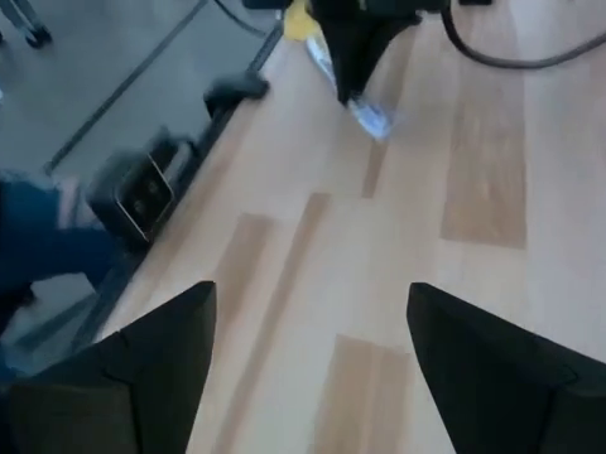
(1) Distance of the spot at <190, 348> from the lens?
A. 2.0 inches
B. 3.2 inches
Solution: B
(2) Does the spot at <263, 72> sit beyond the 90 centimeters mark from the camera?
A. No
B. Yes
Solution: A
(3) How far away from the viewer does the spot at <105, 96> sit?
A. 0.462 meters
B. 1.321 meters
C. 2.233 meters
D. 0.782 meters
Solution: C
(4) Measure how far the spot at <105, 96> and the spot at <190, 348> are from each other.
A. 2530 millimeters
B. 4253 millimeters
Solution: A
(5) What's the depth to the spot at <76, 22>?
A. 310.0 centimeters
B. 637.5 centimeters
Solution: A
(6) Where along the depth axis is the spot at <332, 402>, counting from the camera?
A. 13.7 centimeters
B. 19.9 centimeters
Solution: B
